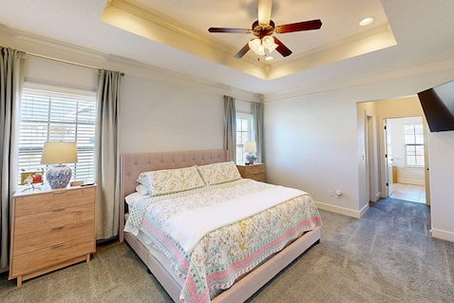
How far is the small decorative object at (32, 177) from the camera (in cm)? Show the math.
Endpoints: (19, 177), (42, 177)
Real span ≈ 26.7 cm
Span in pixels = 42 - 19 = 23 px
Focal length ≈ 210 px
Depth = focal length × real span / span in pixels = 210 × 26.7 / 23 = 243.8 cm
